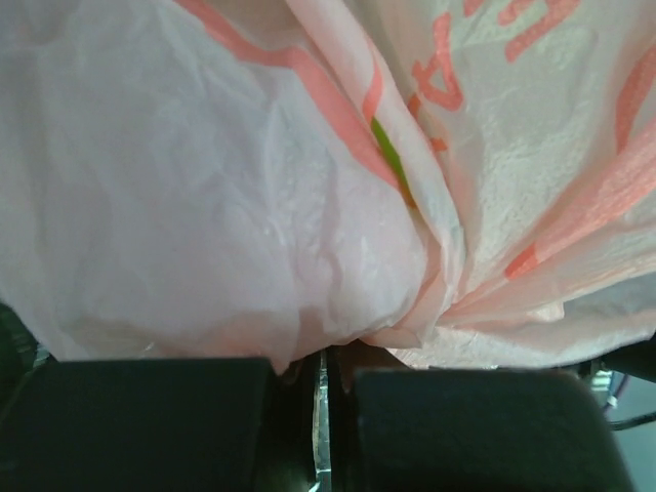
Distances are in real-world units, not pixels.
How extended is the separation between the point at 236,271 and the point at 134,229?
0.027 m

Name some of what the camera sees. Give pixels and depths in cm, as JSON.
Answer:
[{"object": "plastic bag", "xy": [309, 186], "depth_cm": 9.9}]

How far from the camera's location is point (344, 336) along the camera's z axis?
10.5 centimetres

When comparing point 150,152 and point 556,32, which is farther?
point 556,32

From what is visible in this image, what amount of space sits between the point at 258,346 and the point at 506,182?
0.088 m

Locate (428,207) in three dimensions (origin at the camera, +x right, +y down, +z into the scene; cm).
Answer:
(2.9, -1.2, 11.6)

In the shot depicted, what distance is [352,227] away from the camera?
0.101m

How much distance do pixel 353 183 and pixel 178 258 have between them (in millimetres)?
47

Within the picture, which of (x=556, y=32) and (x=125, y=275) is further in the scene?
(x=556, y=32)

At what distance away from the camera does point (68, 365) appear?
0.127ft

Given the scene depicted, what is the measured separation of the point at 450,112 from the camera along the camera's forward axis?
120mm

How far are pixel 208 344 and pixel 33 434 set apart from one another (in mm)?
65

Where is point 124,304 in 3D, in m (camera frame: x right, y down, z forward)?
(-0.051, 0.014, 0.099)

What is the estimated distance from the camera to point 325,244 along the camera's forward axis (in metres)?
0.100

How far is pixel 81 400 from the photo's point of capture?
0.119 ft

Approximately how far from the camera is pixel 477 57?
0.391ft

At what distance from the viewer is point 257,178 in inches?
3.74

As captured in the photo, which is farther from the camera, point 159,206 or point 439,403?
point 159,206
